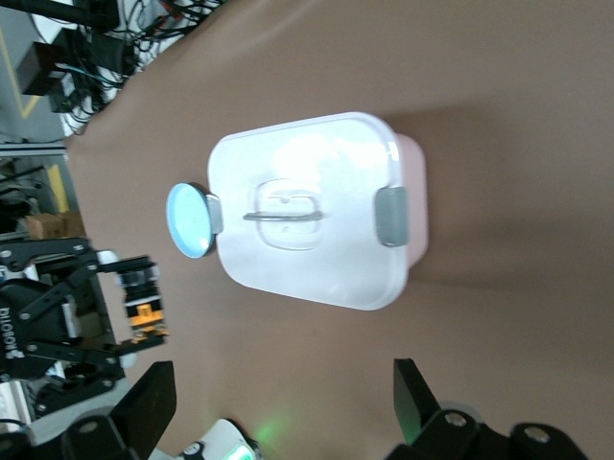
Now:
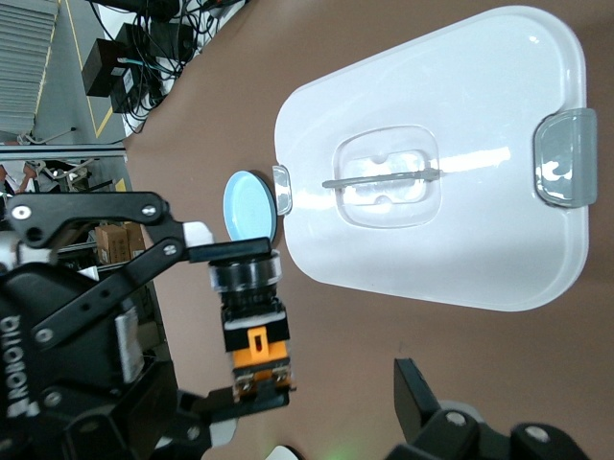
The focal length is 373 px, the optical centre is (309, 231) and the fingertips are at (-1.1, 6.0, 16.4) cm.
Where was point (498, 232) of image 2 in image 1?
[356, 258]
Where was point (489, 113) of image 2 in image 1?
[349, 181]
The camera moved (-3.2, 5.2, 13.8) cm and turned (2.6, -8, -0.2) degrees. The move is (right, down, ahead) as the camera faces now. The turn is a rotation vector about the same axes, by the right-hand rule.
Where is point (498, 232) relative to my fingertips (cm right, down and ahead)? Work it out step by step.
Match in image 1: (356, 258)
Lens distortion: small
With the camera's turn undone = (356, 258) rotated by (-2.6, 8, 0.2) degrees = (410, 276)
Shift in x = 410 − 498 = -88 px
Pixels from centre = 410 − 309 = 101 px
Depth = (focal length × move right − pixels from centre × move ahead) ÷ shift = (373 × (-3.2) − 101 × 13.8) ÷ (-88) = (-1193.6 − 1393.8) ÷ (-88) = -2587.4 ÷ (-88) = 29.4 cm
Right of the camera ≈ 15.1 cm
Down from the camera ≈ 0.1 cm
Offset = (right, down, depth) − fingertips = (15.1, 0.1, 29.4) − (-1.1, 6.0, 16.4) = (16.2, -5.9, 13.0) cm
Between the fingers? no
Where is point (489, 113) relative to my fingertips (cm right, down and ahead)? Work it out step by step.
Match in image 1: (349, 181)
Lens distortion: small
With the camera's turn undone = (349, 181) rotated by (-2.6, 8, 0.2) degrees = (403, 197)
Shift in x = 403 − 489 = -86 px
Pixels from centre = 403 − 309 = 94 px
Depth = (focal length × move right − pixels from centre × move ahead) ÷ shift = (373 × (-3.2) − 94 × 13.8) ÷ (-86) = (-1193.6 − 1297.2) ÷ (-86) = -2490.8 ÷ (-86) = 29.0 cm
Right of the camera ≈ 14.2 cm
Down from the camera ≈ -9.3 cm
Offset = (right, down, depth) − fingertips = (14.2, -9.3, 29.0) − (-1.1, 6.0, 16.4) = (15.3, -15.3, 12.6) cm
Between the fingers? no
